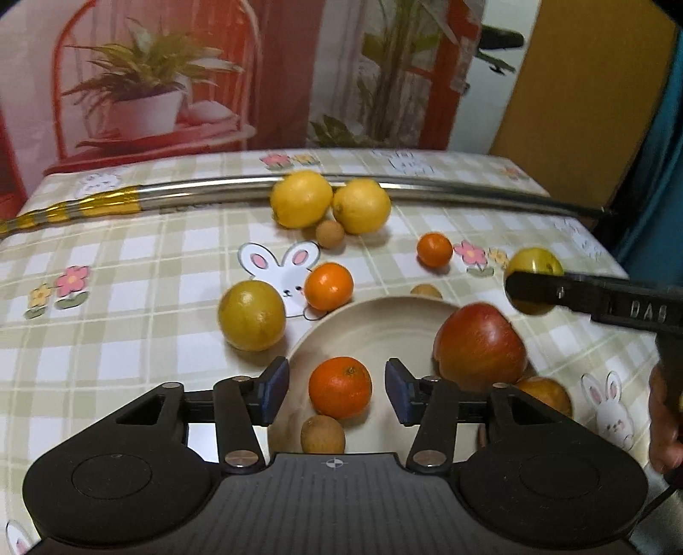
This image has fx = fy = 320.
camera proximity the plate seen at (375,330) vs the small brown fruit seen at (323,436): the small brown fruit
